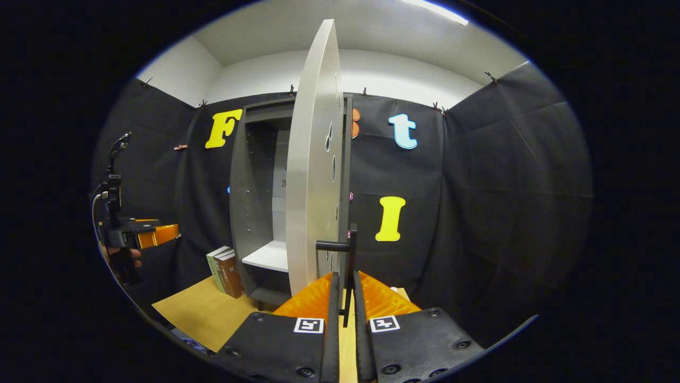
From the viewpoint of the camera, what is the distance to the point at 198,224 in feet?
2.171

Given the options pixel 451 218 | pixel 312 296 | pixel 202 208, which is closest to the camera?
pixel 312 296

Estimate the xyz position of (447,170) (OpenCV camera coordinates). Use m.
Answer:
(0.717, -0.193, 0.982)

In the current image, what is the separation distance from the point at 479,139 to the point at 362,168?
2.380 feet

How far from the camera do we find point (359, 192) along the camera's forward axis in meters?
0.972

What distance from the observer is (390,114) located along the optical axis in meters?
0.964

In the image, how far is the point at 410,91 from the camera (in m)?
0.989

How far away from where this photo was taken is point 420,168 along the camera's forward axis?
1.026 metres

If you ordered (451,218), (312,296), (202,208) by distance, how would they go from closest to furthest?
(312,296), (202,208), (451,218)

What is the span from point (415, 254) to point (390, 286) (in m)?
0.337

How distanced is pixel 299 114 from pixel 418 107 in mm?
1241

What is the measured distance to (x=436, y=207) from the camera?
1.055m

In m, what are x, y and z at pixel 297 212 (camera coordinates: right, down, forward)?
(-0.031, 0.014, 0.120)

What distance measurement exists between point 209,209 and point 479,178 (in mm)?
1424

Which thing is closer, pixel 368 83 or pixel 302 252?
pixel 302 252

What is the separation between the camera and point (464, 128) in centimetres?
76.7

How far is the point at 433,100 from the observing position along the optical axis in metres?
1.012

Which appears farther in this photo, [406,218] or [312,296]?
[406,218]

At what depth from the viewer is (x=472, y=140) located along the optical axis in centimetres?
71.4

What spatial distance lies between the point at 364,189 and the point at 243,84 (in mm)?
1098

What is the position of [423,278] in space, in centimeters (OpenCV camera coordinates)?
(64.0, 72.9, 107.1)

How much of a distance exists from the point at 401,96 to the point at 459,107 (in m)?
0.427
